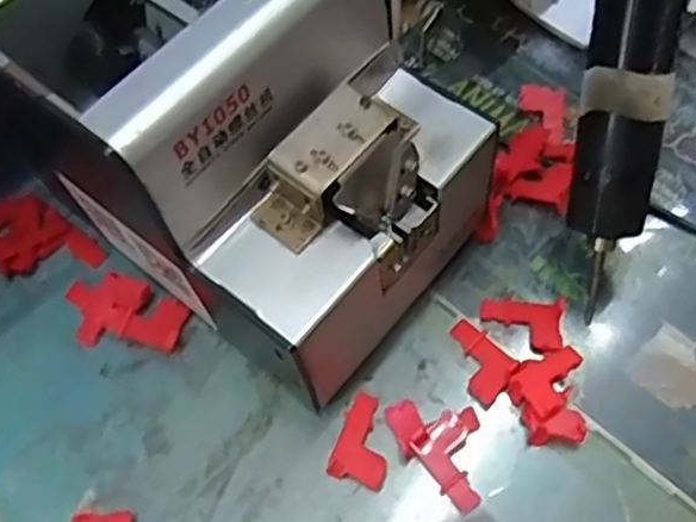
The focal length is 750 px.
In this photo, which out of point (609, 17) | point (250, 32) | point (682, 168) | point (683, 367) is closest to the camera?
point (250, 32)

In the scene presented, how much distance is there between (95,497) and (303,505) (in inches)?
3.52

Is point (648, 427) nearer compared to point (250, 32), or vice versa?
point (250, 32)

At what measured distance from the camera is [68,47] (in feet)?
0.976

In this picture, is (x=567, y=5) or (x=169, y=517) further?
(x=567, y=5)

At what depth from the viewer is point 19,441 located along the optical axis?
13.24 inches

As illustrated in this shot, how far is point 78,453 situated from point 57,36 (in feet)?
0.573

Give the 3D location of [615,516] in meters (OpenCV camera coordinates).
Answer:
(0.109, 0.104, 0.301)

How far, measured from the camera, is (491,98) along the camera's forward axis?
0.405 metres

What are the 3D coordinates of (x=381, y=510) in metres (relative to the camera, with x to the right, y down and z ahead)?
(0.014, 0.104, 0.310)

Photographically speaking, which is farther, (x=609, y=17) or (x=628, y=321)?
(x=628, y=321)

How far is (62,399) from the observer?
342 millimetres

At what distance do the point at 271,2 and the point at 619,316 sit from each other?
210mm

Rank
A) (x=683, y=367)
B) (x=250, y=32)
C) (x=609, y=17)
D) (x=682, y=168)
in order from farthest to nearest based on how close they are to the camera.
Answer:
(x=682, y=168) → (x=683, y=367) → (x=609, y=17) → (x=250, y=32)

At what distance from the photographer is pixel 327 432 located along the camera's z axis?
0.326m

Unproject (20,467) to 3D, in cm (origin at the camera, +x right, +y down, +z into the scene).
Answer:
(-14.1, 9.0, 33.0)

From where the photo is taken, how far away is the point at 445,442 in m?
0.313

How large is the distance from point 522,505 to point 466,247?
4.83 inches

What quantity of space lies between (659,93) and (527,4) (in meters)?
0.148

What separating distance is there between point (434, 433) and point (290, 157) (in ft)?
0.438

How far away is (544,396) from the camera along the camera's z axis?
1.026 feet

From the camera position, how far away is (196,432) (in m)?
0.332

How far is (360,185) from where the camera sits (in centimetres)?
27.0
